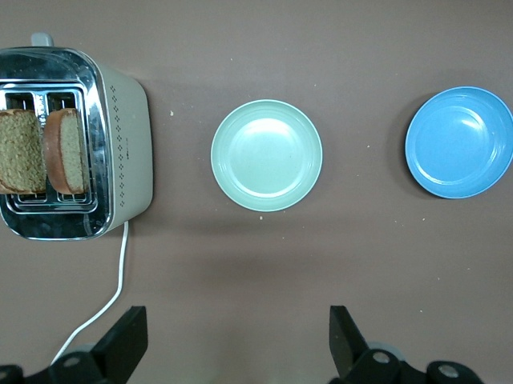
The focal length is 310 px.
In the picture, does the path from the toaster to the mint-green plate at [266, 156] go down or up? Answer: down
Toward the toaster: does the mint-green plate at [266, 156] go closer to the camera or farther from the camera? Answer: closer
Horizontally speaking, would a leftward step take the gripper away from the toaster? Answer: No.
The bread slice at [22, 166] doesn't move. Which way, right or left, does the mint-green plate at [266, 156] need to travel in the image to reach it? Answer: left
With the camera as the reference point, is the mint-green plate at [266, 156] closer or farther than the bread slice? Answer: farther
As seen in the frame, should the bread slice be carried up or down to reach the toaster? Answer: up
